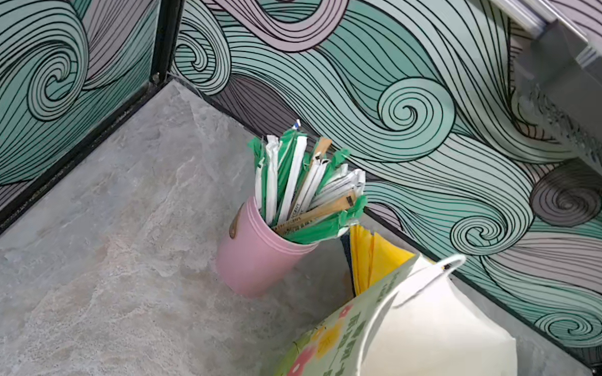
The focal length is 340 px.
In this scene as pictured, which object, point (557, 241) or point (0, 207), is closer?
point (0, 207)

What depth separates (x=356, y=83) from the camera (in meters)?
0.642

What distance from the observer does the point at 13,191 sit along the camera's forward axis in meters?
0.449

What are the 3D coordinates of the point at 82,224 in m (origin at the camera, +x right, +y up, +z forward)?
(-0.298, -0.046, 0.435)

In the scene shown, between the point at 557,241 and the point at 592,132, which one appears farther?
the point at 557,241

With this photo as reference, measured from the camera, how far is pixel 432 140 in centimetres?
66.6

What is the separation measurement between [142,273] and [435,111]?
53.3 centimetres

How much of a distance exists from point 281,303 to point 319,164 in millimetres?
229

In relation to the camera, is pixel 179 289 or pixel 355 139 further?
pixel 355 139

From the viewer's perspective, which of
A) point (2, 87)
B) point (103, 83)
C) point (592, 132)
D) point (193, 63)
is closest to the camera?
point (2, 87)

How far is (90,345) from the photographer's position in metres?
0.360

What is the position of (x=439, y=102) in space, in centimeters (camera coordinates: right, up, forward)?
(22.5, 12.7, 62.6)

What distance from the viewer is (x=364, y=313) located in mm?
308

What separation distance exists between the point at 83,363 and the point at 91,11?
414 mm

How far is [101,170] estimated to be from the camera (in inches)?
19.40

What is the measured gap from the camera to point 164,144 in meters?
0.578

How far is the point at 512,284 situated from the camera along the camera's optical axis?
0.805 m

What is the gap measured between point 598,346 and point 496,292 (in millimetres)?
263

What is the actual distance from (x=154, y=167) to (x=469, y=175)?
22.32 inches

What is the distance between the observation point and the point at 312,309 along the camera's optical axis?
541 mm

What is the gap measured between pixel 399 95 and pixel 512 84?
159mm

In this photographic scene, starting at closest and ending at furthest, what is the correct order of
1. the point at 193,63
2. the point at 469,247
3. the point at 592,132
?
the point at 592,132 → the point at 193,63 → the point at 469,247

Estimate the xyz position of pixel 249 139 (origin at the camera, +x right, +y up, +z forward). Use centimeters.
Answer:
(-10.6, 8.5, 68.7)
